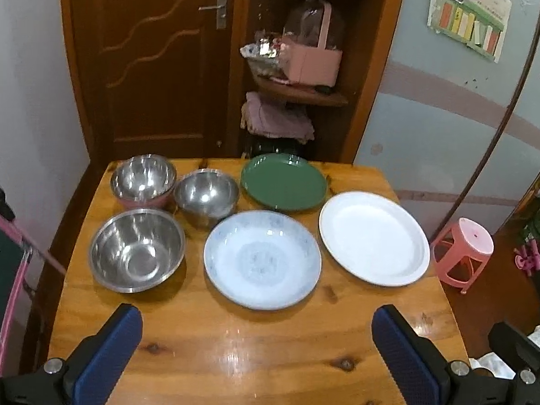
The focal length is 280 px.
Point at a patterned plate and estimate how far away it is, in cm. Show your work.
Location: (261, 258)
Opposite edges: (203, 260), (321, 260)
Span in the image = 321 - 203 = 118 px
Real span ~ 18.7 cm
Depth = focal length * real span / span in the image = 280 * 18.7 / 118 = 44.4 cm
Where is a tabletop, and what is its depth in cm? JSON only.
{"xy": [256, 375], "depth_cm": 33.5}
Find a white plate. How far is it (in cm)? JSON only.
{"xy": [375, 236], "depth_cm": 51.7}
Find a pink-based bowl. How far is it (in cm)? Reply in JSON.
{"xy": [142, 181], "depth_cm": 48.9}
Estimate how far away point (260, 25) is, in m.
1.074
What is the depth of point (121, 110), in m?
1.328
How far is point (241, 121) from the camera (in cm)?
147.8
